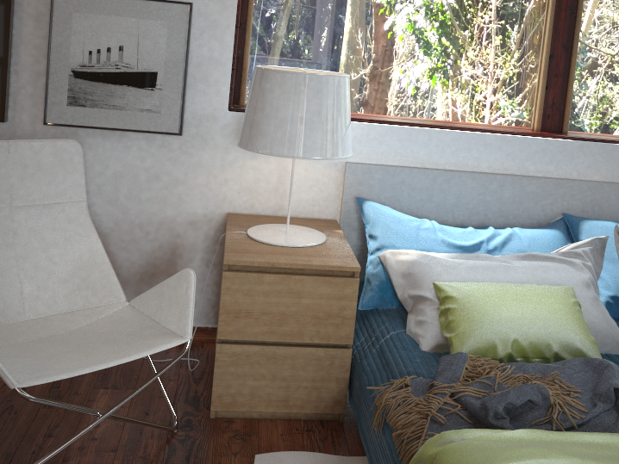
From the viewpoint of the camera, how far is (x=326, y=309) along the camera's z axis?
7.99 feet

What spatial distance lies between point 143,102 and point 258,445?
1273 millimetres

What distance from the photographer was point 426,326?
2.43 m

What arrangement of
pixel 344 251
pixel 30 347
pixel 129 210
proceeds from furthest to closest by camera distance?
pixel 129 210, pixel 344 251, pixel 30 347

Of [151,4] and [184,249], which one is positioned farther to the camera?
[184,249]

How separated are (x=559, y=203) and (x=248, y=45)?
4.65 feet

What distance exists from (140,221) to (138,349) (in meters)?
0.87

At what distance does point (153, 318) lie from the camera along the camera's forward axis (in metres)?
2.38

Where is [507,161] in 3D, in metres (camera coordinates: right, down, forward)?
(0.80, -0.28, 3.03)

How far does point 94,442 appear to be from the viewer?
2328 millimetres

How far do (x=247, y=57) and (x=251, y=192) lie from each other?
1.76 ft

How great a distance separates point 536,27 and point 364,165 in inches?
37.5

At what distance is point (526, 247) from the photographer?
2807 millimetres

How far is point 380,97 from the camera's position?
3.05 metres

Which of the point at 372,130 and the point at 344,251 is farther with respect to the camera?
the point at 372,130

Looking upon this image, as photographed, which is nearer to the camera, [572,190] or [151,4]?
[151,4]

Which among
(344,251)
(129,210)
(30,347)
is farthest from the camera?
(129,210)

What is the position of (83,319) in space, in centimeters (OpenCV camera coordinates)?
(-70, 26, 244)

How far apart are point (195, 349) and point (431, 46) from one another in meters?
1.52

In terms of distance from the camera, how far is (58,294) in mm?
2473

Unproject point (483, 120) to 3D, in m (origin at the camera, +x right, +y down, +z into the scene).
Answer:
(0.73, -0.47, 3.12)

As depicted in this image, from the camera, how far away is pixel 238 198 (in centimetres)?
296

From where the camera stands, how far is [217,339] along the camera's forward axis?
2.44 metres
